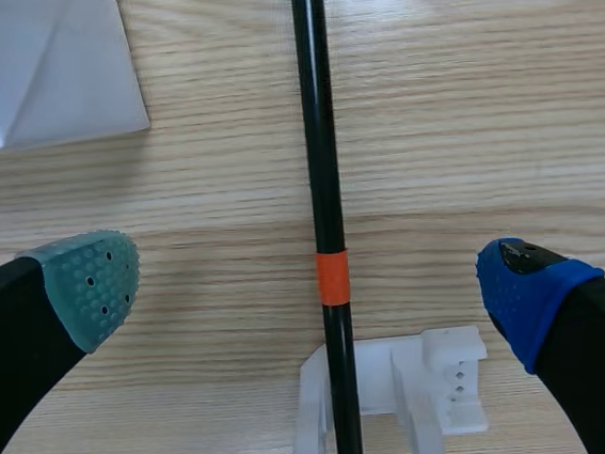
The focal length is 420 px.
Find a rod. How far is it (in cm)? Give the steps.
Location: (320, 145)
Opposite edges: (314, 230), (342, 227)
Apparent size = √((342 - 314)² + (230 - 227)²) = 28 px
Physical size ≈ 1.1 cm
Distance from the camera = focal length × physical size / apparent size = 420 × 1.1 / 28 = 16.5 cm
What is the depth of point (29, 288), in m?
0.08
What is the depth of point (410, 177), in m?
0.18
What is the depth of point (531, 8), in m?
0.16
